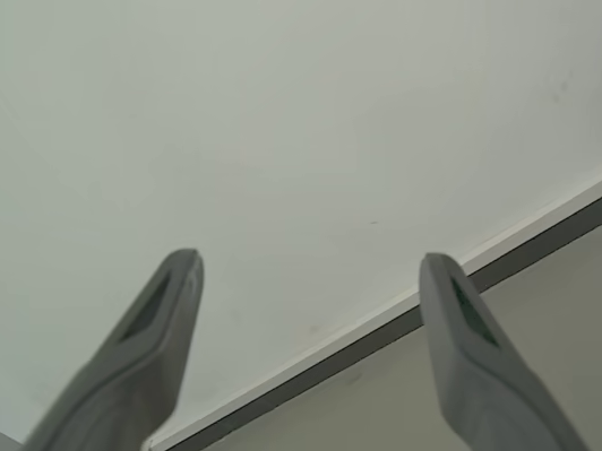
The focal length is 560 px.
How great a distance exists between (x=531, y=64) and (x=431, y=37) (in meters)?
0.117

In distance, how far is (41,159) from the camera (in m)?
0.726

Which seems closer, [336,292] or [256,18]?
[256,18]

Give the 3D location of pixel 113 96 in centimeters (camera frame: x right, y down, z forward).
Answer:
(-22.4, -15.4, 66.9)

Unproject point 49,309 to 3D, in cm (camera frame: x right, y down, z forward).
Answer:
(-39.7, 13.2, 88.0)

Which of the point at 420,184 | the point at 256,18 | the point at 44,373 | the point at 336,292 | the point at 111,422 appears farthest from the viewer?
the point at 44,373

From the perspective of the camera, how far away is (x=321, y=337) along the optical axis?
0.873 meters

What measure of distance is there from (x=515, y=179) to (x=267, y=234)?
1.095ft

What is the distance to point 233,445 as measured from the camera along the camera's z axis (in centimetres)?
99.5

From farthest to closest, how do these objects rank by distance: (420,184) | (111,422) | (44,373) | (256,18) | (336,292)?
1. (44,373)
2. (336,292)
3. (420,184)
4. (256,18)
5. (111,422)

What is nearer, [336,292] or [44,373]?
[336,292]

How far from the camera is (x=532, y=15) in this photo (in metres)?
0.579

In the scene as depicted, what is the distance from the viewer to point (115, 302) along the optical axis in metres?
0.860

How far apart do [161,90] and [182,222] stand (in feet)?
0.614

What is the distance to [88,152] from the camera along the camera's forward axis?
71.5cm

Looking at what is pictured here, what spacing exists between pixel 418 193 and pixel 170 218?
0.335m

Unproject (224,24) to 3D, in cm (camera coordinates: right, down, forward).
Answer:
(-8.4, -22.1, 61.1)

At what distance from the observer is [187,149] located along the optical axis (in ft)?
2.303

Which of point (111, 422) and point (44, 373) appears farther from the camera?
point (44, 373)

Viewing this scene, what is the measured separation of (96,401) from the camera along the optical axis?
0.249 feet

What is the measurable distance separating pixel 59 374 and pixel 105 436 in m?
1.006

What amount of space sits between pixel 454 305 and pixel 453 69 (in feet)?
1.899

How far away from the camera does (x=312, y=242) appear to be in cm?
77.0
